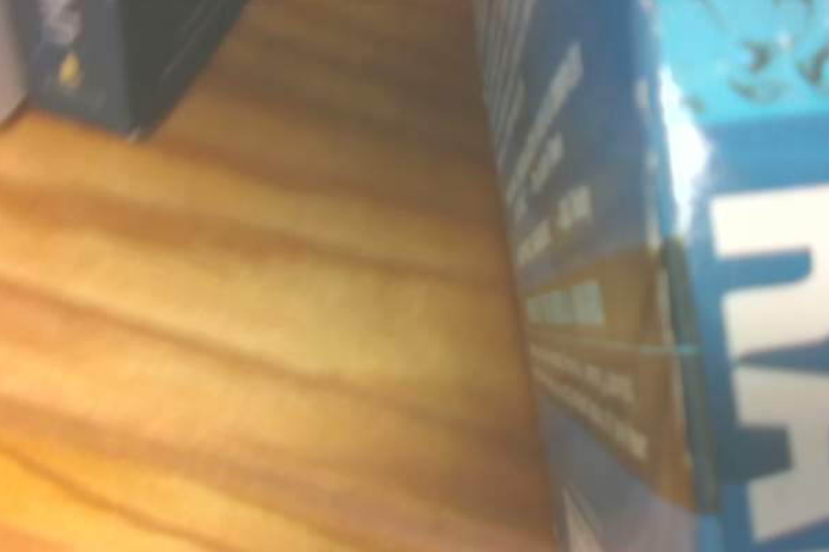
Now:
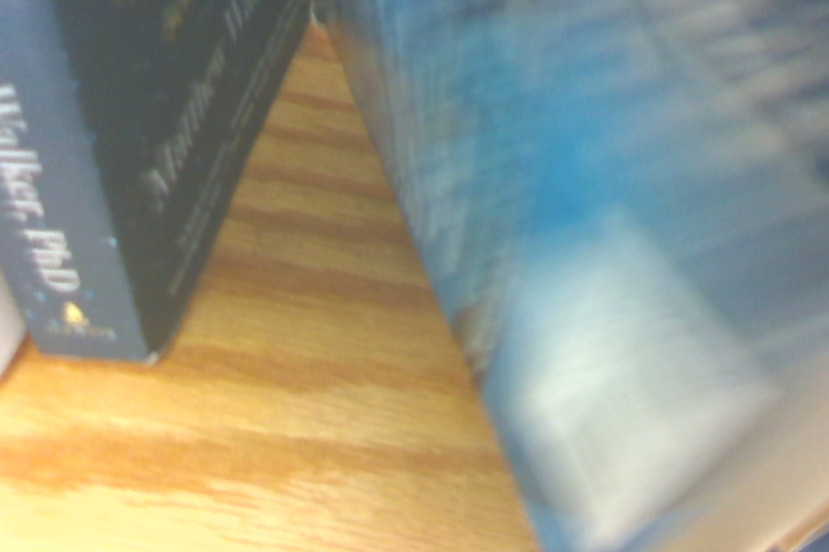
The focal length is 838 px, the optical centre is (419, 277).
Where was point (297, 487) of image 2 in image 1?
[272, 267]
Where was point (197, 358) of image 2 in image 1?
[191, 147]
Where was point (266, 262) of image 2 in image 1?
[265, 78]
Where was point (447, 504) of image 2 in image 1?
[407, 303]
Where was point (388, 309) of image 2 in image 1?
[375, 137]
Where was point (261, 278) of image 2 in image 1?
[259, 90]
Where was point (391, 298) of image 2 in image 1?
[379, 128]
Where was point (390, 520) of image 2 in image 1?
[353, 308]
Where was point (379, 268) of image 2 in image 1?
[370, 100]
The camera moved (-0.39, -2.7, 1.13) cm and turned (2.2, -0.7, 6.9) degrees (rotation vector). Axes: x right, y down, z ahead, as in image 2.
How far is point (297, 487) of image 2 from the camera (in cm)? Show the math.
Same point in image 1: (272, 267)
Lens distortion: small
With the camera's turn undone = (272, 267) rotated by (-2.2, 0.7, -6.9) degrees = (284, 316)
Shift in y = 316 - 487 = -171 px
Pixels from centre = 316 - 277 = 39 px
Depth = (focal length · move down - pixels from centre · move ahead) / shift = (838 · (-2.7) - 39 · 1.13) / (-171) = (-2262.6 - 44.07) / (-171) = -2306.67 / (-171) = 13.5 cm
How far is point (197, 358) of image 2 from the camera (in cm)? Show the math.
Same point in image 1: (191, 147)
Lens distortion: small
With the camera's turn undone = (191, 147) rotated by (-2.2, 0.7, -6.9) degrees = (191, 208)
Shift in y = 208 - 358 = -150 px
Pixels from centre = 208 - 277 = -69 px
Depth = (focal length · move down - pixels from centre · move ahead) / shift = (838 · (-2.7) - (-69) · 1.13) / (-150) = (-2262.6 - (-77.97)) / (-150) = -2184.63 / (-150) = 14.6 cm
